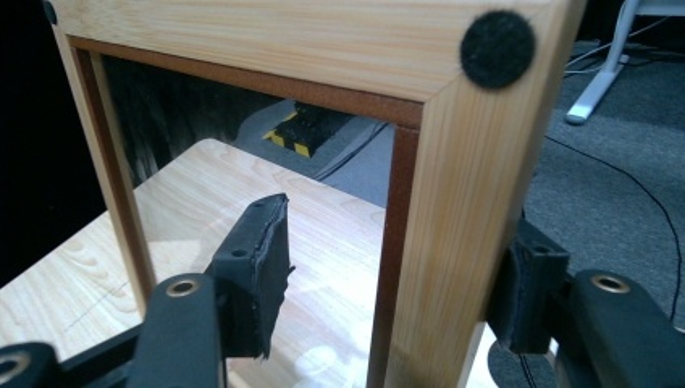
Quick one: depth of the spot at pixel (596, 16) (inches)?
Maybe 64.4 in.

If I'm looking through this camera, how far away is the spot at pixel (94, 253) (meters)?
Maybe 0.456 m.

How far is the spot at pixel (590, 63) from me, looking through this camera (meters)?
Close to 1.599 m.

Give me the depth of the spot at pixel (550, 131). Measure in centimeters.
The depth is 137.1 cm.

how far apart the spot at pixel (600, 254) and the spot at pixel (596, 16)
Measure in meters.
~1.285 m

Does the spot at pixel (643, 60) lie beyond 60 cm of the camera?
Yes.

